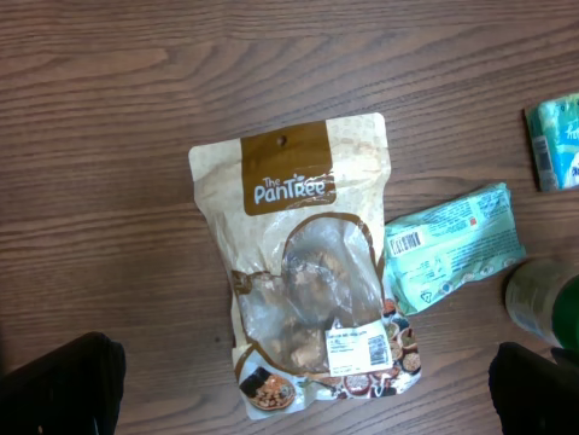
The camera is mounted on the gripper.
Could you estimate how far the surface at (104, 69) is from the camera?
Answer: The surface at (104, 69) sits about 31.0cm away.
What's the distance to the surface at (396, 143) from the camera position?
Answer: Estimated at 32.9cm.
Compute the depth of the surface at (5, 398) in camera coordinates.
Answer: It's roughly 6.5cm from the lens.
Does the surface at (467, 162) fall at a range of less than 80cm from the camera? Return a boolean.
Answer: true
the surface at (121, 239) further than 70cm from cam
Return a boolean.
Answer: false
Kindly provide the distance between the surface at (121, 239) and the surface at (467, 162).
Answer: That's roughly 29.8cm.
